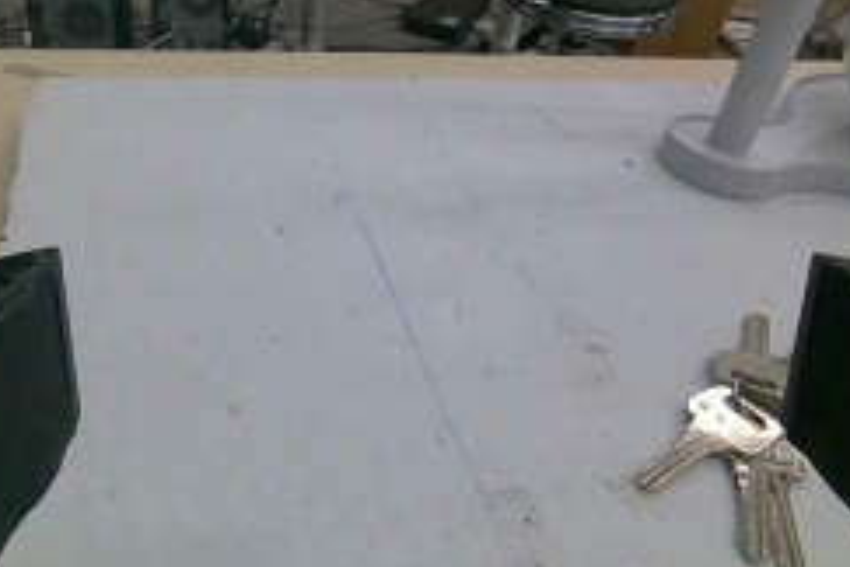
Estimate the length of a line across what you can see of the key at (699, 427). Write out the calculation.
True size ~ 1.9 cm
Edges: (689, 399), (709, 455)
Size in pixels = sqrt((709 - 689)**2 + (455 - 399)**2) = 59 px
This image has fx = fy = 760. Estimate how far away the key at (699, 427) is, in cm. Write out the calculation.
Depth = focal length * true size / size in pixels = 760 * 1.9 / 59 = 24.5 cm
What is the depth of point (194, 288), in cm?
25.3
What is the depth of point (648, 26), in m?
1.254
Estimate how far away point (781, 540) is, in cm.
19.9
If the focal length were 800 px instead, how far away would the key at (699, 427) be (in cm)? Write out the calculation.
Depth = focal length * true size / size in pixels = 800 * 1.9 / 59 = 25.8 cm
